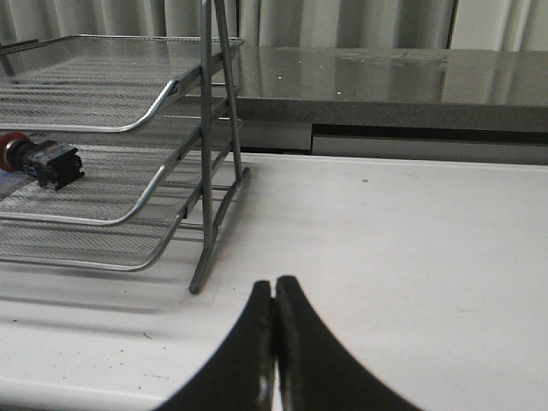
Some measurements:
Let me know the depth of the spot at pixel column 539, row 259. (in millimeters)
443 mm
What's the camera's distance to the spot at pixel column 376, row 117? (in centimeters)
65.4 cm
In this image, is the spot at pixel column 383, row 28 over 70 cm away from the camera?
Yes
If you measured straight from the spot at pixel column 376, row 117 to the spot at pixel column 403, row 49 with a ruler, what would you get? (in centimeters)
62.3 cm
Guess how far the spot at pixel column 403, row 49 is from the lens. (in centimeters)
117.0 cm
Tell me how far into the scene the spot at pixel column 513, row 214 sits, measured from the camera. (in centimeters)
52.7 cm
